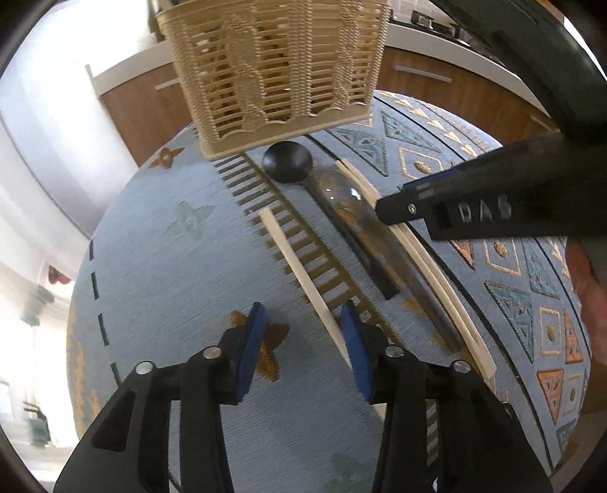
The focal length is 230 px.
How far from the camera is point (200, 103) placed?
13.8cm

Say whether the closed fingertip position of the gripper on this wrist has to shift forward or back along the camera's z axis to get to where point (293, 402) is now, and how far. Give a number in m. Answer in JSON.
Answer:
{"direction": "back", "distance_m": 0.026}

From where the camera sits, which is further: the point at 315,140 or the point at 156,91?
the point at 156,91

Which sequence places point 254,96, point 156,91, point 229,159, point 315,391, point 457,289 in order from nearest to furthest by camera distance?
point 315,391 → point 457,289 → point 254,96 → point 229,159 → point 156,91

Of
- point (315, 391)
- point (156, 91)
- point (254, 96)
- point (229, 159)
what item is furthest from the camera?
point (156, 91)

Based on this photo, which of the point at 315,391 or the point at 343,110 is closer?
the point at 315,391

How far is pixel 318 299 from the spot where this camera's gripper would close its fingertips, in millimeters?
12

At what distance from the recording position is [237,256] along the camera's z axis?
144 mm

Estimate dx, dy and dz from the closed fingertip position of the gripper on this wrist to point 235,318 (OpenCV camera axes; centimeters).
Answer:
(-3.9, 0.3, -0.5)

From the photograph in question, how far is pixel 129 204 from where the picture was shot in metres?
0.171

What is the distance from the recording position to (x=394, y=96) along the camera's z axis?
0.249 m

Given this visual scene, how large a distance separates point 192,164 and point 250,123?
6.6cm

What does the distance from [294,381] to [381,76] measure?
51.2cm

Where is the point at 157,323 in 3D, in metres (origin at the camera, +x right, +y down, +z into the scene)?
(-0.093, 0.046, 0.123)

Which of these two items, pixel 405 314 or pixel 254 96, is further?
pixel 254 96

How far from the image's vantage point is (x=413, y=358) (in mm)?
72

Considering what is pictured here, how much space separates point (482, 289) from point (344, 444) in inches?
5.33

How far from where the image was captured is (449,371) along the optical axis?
65 mm

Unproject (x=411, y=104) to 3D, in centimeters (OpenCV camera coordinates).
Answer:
(14.4, -19.7, 24.2)

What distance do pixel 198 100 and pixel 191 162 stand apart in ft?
0.219

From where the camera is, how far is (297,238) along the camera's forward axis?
0.149 metres

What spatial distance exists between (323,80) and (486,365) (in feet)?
0.805

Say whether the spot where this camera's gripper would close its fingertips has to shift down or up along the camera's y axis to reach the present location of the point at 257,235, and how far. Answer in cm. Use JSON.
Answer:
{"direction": "up", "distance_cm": 4.5}

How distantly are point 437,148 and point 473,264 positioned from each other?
0.133 metres

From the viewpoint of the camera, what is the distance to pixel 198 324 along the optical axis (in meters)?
0.124

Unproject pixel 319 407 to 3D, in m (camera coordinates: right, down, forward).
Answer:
(0.008, 0.082, 0.103)

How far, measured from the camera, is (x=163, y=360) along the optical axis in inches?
4.42
